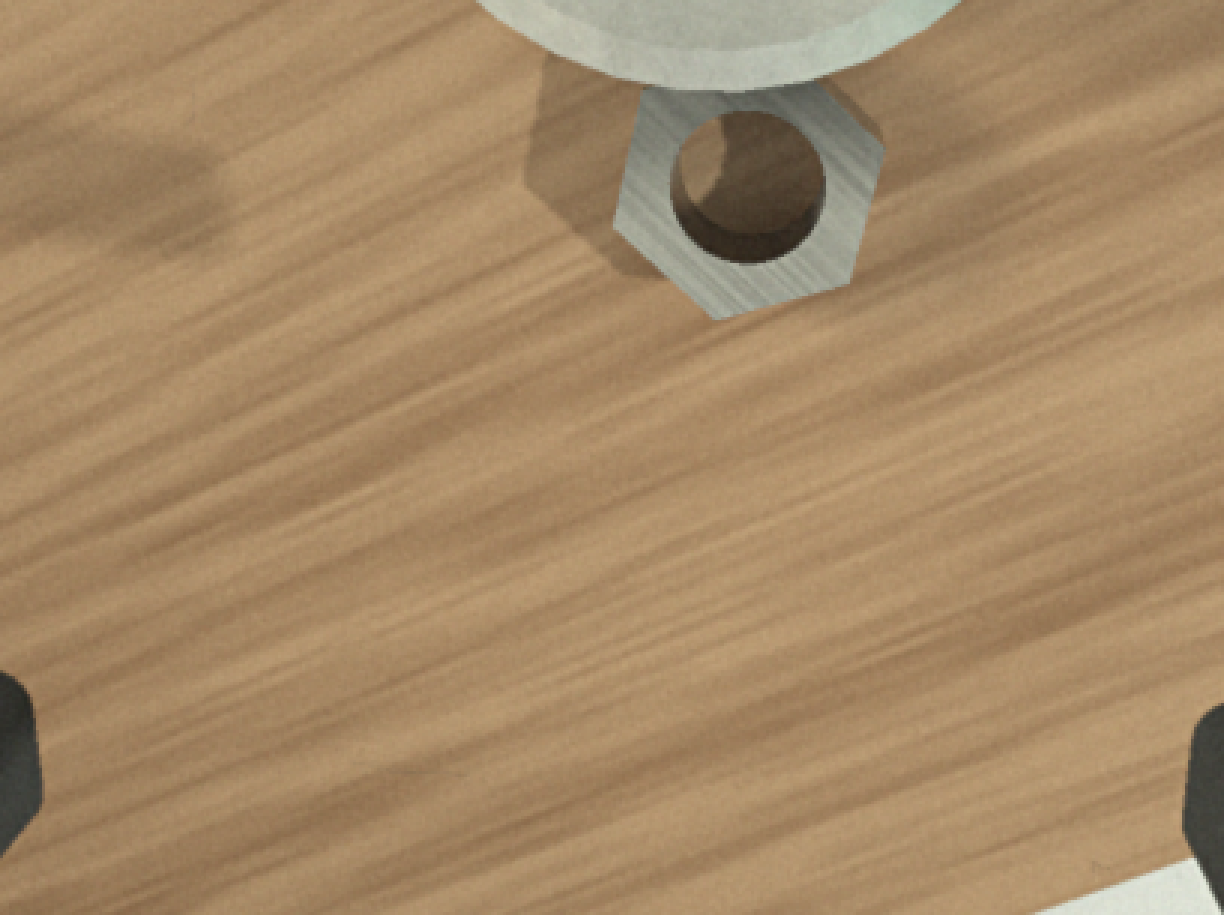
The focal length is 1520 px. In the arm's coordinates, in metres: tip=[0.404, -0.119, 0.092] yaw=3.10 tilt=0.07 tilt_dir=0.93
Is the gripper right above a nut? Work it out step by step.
Nut: at (731, 255)
Where the gripper would land: (715, 297)
Offset right in the picture ≈ 0.004 m
Offset up in the picture ≈ 0.011 m
Picture right, in the arm's axes = (cos(yaw), sin(yaw)) = (cos(3.10), sin(3.10)) = (-0.999, 0.042)
Picture up, in the arm's axes = (-sin(yaw), cos(yaw)) = (-0.042, -0.999)
Move = offset right × picture right + offset up × picture up = 0.004 × (-0.999, 0.042) + 0.011 × (-0.042, -0.999) = (-0.004, -0.011) m
Target = tip + move = (0.404, -0.119) + (-0.004, -0.011) = (0.400, -0.130) m
Distance to move = √((-0.004)² + (-0.011)²) = 0.012 m
Lined up (within 0.02 m)? 0.012 < 0.02, so yes
